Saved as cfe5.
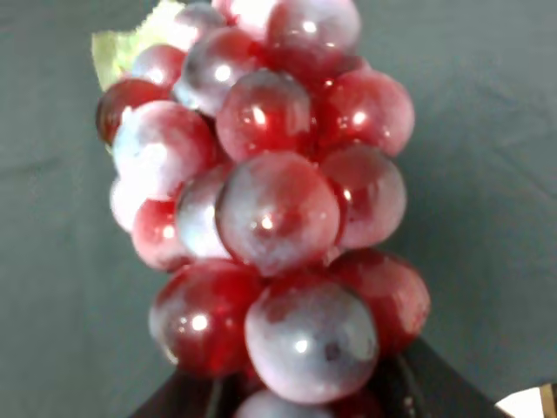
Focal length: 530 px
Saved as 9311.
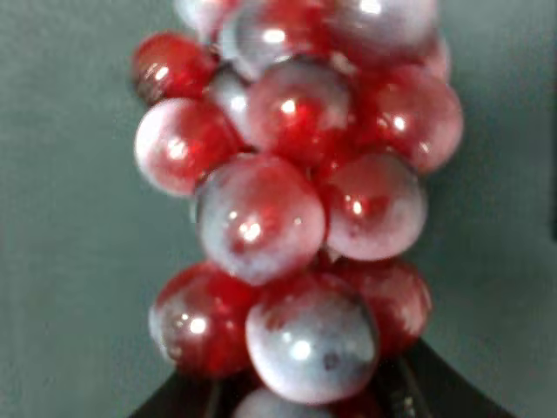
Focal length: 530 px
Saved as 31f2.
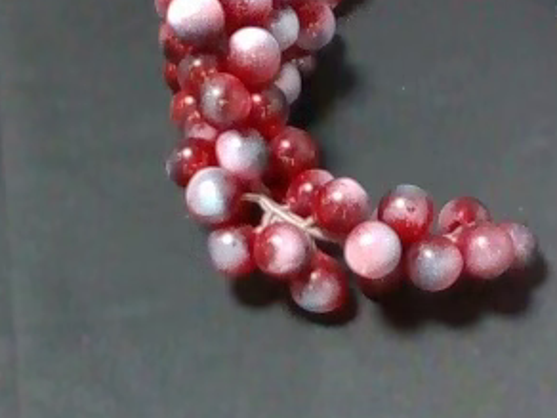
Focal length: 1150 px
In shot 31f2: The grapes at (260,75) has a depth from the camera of 39.7 centimeters.
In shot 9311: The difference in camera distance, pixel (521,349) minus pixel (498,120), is 5.4 centimeters.
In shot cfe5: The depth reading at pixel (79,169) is 34.1 centimeters.
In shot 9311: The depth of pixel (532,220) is 25.5 centimeters.
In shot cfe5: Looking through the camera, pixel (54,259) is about 34.5 centimeters away.
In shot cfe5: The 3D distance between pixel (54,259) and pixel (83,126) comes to 8.8 centimeters.
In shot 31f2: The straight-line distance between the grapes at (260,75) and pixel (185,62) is 2.8 centimeters.
